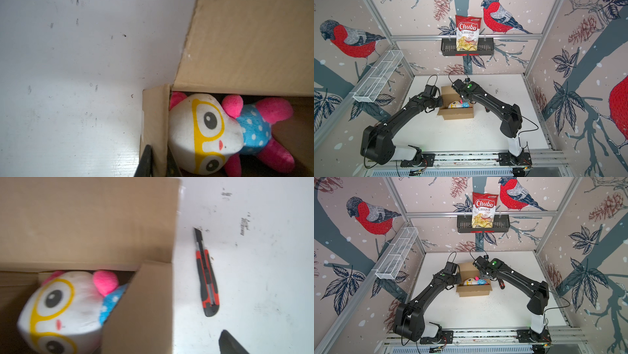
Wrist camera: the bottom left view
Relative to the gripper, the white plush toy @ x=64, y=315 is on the left.
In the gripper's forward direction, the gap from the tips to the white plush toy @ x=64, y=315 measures 61 millimeters.
